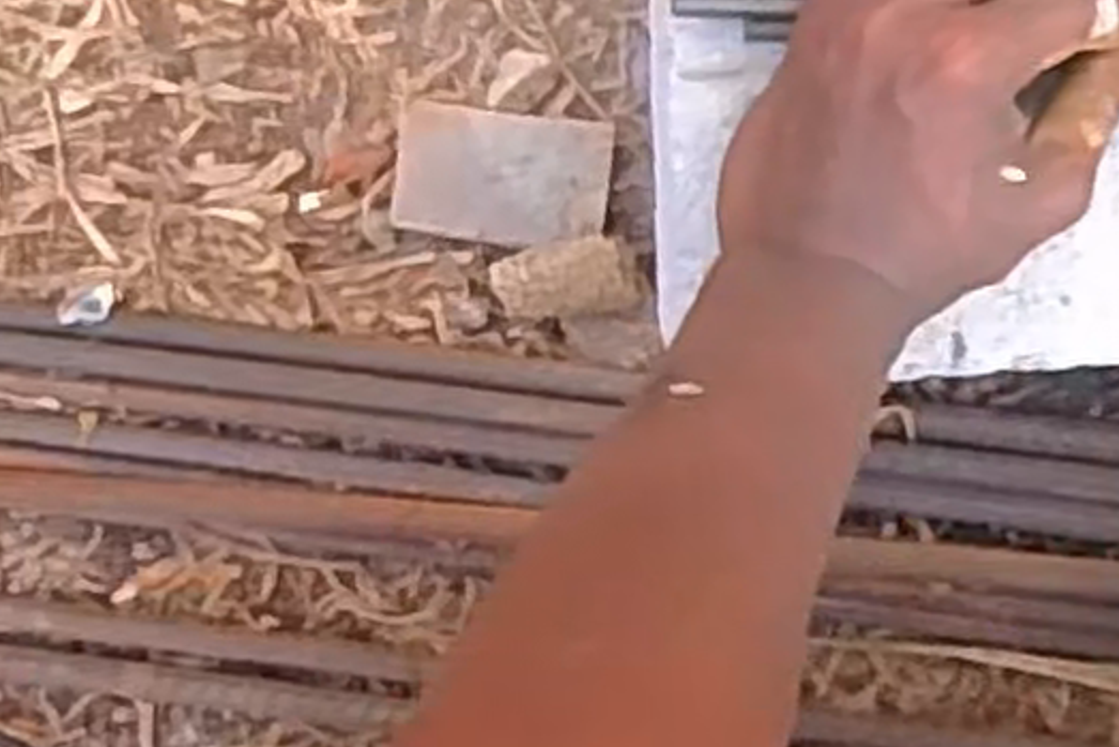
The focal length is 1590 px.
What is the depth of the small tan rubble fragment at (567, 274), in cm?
59.9
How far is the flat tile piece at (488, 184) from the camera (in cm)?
62.1
